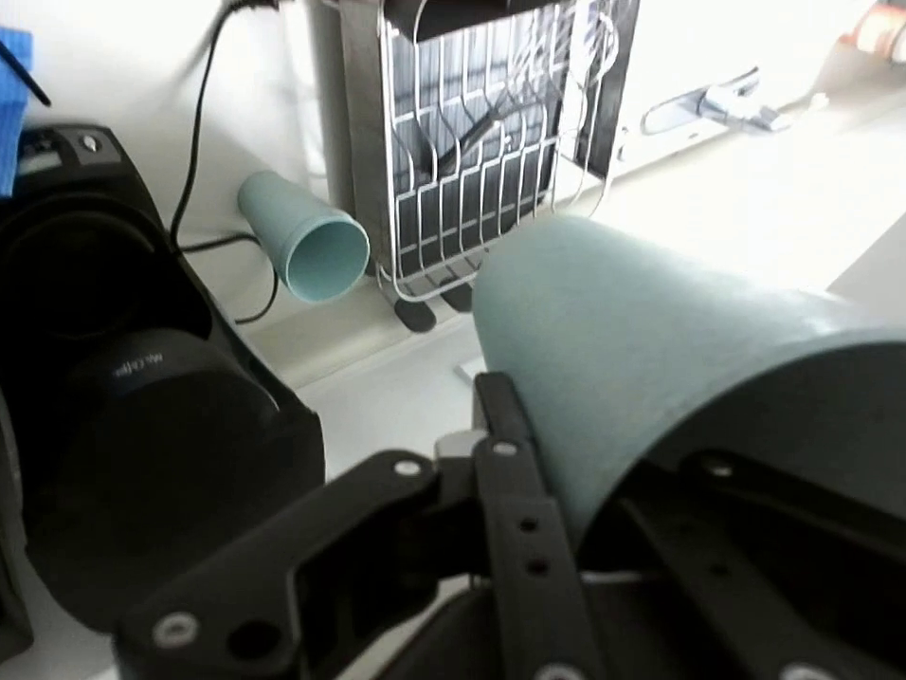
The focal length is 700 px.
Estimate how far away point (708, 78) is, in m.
1.06
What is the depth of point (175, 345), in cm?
46.1
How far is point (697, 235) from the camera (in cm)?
103.3
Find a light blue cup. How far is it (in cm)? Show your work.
Position in the image: (314, 240)
Endpoints: (266, 253), (339, 209)
Size in the image = √((339 − 266)² + (253 − 209)²) = 85 px
Actual size ≈ 8.0 cm
Distance from the camera = focal length × actual size ÷ size in the image = 700 × 8.0 ÷ 85 = 65.9 cm
